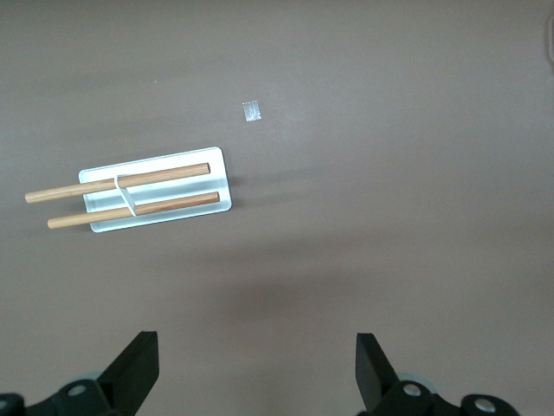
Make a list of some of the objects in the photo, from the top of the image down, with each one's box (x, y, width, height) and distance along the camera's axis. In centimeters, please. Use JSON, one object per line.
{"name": "clear tape piece", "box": [242, 101, 19, 20], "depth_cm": 54.3}
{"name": "white rectangular tray", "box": [79, 147, 153, 85], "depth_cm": 55.2}
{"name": "wooden stick", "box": [25, 163, 185, 41], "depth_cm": 42.4}
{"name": "white plastic clip", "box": [113, 175, 24, 42], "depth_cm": 44.5}
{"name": "wooden stick", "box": [48, 192, 172, 37], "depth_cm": 45.5}

